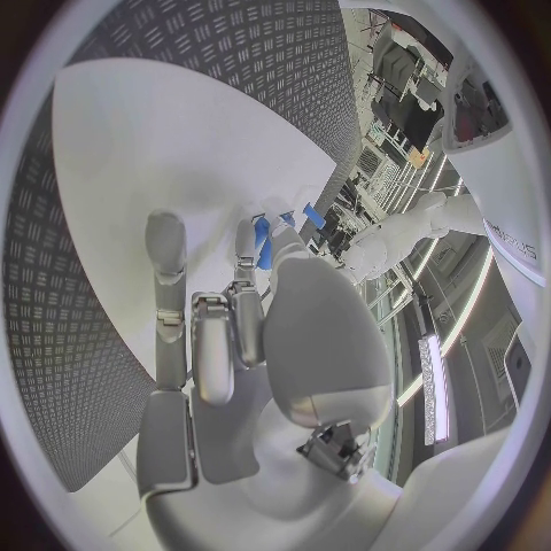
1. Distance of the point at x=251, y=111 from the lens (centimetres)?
7.7 cm.
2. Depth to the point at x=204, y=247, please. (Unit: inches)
4.7 in.
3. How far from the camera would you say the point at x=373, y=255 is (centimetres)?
33.7 cm.
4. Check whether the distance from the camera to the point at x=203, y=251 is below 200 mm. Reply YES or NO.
YES.
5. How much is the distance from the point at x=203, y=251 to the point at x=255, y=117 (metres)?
0.091 m.
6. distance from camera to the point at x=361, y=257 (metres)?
0.344 m.
